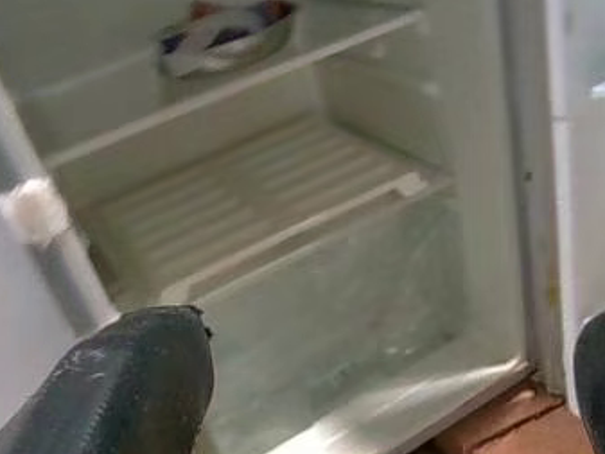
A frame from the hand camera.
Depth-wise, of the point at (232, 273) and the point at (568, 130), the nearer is the point at (568, 130).
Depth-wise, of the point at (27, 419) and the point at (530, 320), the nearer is the point at (27, 419).
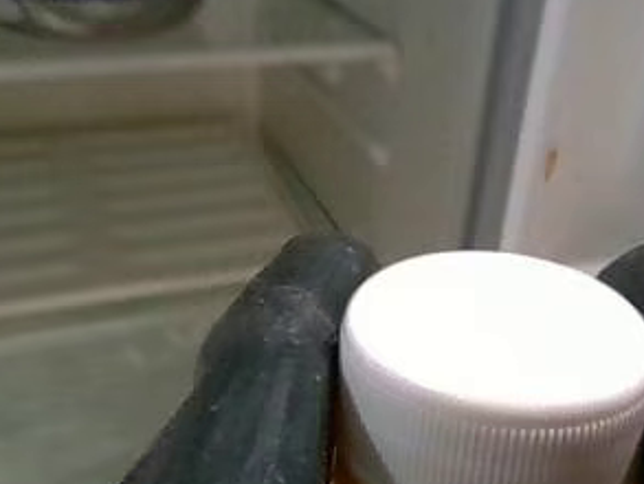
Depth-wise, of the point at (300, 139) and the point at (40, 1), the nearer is the point at (40, 1).
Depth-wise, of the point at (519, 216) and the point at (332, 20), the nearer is the point at (519, 216).
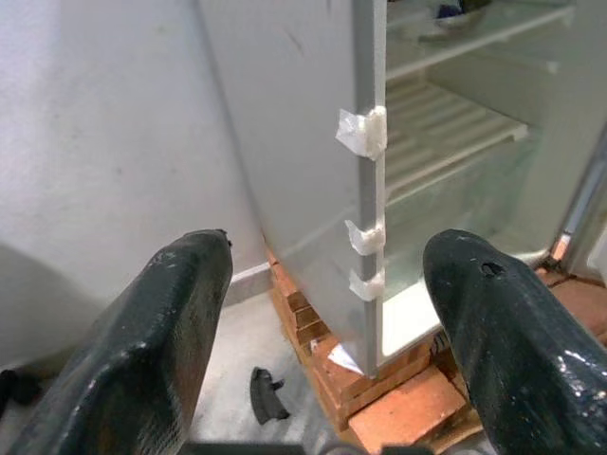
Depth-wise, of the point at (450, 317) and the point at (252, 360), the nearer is the point at (450, 317).
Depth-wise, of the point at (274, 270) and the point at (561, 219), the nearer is the point at (561, 219).
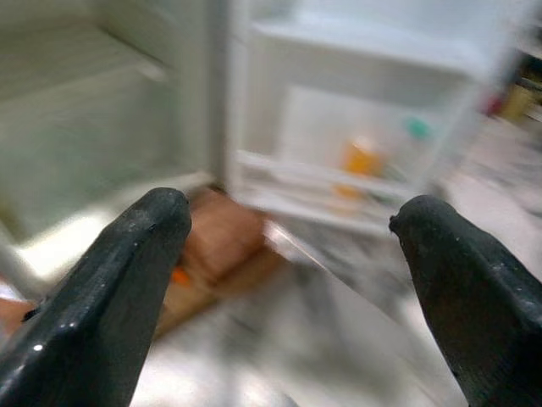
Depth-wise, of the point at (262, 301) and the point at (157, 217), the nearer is the point at (157, 217).
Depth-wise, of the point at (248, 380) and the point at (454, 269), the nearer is the point at (454, 269).
